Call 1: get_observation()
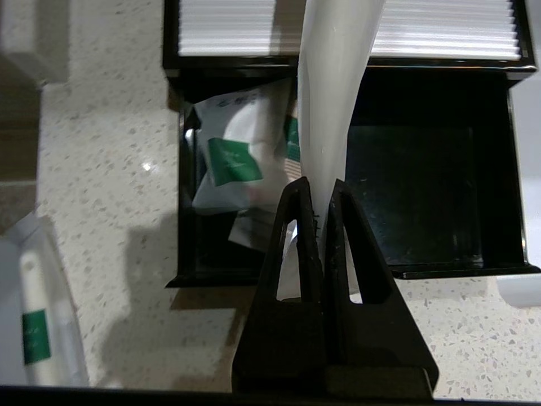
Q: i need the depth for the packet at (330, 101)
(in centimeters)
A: 12.2 cm
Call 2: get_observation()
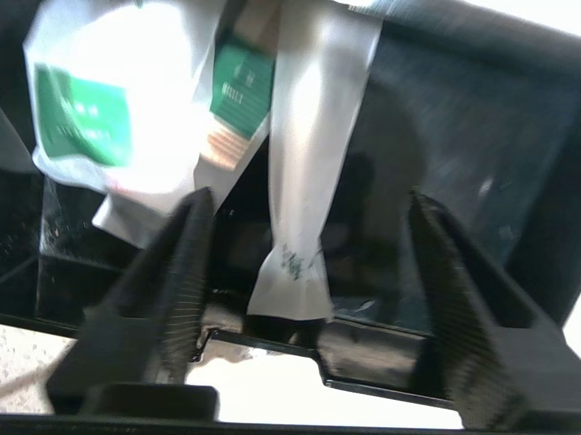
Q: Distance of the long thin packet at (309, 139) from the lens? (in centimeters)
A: 14.3 cm
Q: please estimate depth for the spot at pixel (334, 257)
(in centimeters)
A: 17.3 cm
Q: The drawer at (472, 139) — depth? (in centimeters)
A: 16.1 cm
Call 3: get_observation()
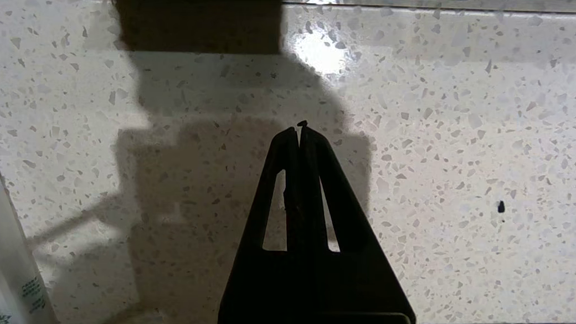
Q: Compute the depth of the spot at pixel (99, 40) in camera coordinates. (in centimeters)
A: 14.6 cm
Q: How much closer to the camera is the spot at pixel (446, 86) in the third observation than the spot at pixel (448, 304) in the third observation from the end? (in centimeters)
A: 8.8 cm
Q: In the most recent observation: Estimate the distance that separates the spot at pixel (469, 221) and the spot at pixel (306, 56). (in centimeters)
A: 11.5 cm
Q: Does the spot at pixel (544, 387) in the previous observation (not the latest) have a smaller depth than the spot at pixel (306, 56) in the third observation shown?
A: Yes
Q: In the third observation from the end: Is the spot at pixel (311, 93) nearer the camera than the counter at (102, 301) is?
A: Yes
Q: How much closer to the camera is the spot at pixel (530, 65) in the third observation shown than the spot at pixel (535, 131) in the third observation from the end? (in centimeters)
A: 26.1 cm
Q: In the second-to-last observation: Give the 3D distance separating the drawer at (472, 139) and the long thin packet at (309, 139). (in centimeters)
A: 6.9 cm
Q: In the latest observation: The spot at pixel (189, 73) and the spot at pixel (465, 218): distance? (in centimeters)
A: 14.9 cm
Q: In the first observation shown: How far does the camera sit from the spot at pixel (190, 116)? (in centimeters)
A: 23.5 cm
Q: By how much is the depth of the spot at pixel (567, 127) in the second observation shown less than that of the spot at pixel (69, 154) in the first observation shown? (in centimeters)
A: 10.2 cm
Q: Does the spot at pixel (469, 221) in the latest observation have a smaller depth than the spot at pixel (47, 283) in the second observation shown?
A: No
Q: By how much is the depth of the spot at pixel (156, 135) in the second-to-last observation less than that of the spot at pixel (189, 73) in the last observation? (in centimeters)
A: 2.2 cm
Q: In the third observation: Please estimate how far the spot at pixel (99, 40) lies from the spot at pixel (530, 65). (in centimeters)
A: 18.6 cm
